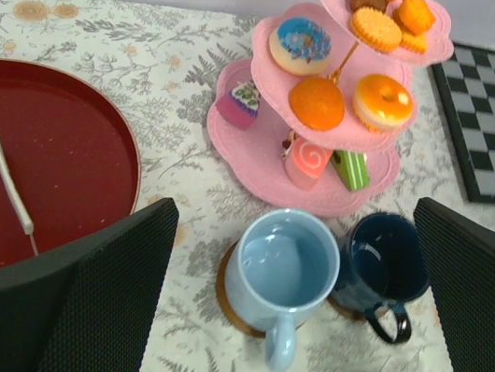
Measured against the light-blue cup near column 283, row 264, the dark-blue cup near column 382, row 278 falls to the right in the image.
For the red tray near column 69, row 147 to line up with the gripper, a person would need to move it in this view to the right.
In this shot, the vertical image direction of the brown saucer near column 239, row 324 with respect to the red tray near column 69, row 147 is down.
Toward the pink swirl pastry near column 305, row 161, the dark-blue cup near column 382, row 278 must move in the image in this vertical direction: up.
